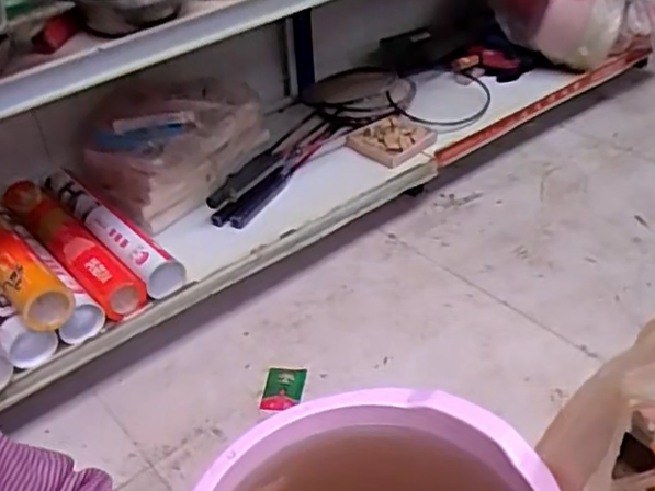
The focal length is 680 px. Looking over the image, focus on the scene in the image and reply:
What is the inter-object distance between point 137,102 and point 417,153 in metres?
0.507

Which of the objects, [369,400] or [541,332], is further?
[541,332]

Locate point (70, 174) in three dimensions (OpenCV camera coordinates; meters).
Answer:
(-0.419, -0.115, 1.123)

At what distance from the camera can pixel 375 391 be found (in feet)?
2.551

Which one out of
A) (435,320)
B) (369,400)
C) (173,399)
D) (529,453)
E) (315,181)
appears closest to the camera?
(529,453)

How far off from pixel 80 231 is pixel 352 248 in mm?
477

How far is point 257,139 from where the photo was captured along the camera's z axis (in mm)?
1237

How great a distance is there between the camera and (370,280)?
1.187m

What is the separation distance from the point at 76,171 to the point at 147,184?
0.152 m

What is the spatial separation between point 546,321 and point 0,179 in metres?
0.934

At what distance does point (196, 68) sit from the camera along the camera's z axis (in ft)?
3.865

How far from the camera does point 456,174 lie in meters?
1.467

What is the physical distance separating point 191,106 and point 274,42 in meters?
0.237

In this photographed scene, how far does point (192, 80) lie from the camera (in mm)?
1192

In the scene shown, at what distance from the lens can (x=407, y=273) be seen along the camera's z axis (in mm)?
1196

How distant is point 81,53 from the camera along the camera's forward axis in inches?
29.87

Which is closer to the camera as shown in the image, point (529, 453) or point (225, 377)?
point (529, 453)

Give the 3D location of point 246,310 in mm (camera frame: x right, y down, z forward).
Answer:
(-131, 105, 1105)

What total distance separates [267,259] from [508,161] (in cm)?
67.8

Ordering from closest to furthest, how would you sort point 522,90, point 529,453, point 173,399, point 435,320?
point 529,453 → point 173,399 → point 435,320 → point 522,90

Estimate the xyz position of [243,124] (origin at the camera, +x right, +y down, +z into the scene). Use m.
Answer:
(-0.149, -0.215, 1.215)

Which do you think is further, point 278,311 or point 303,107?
point 303,107

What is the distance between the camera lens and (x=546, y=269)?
1197 mm
